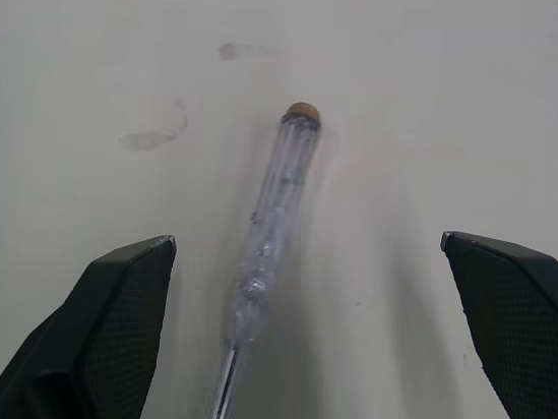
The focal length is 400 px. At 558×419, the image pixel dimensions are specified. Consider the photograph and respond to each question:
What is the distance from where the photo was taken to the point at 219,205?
0.435 feet

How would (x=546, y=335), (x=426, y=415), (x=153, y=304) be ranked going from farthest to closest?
(x=426, y=415) > (x=153, y=304) > (x=546, y=335)

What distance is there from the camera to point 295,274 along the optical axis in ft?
0.406

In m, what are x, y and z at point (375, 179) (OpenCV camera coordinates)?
(0.033, -0.010, 0.138)

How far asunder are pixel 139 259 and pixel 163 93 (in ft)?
0.305

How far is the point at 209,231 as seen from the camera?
0.128 metres

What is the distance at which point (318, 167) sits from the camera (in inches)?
5.48

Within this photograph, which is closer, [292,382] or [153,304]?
[153,304]

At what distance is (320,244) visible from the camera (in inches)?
5.04

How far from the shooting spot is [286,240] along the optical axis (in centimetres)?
12.8

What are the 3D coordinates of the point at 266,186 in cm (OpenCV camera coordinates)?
(-0.4, -0.8, 13.5)

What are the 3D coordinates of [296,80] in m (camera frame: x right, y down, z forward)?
(0.007, -0.049, 0.155)

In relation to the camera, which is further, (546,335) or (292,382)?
(292,382)

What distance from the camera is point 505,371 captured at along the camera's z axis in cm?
7.8

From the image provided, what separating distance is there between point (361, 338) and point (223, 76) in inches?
4.21

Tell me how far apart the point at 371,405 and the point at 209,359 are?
0.046 meters

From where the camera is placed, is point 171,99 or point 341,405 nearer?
point 341,405

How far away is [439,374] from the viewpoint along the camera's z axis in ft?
0.370

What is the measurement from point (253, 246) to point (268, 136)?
0.042m

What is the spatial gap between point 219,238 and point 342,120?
62mm

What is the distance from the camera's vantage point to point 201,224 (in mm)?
129

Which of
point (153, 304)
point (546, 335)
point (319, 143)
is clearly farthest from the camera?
point (319, 143)

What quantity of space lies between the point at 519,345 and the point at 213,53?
0.464ft
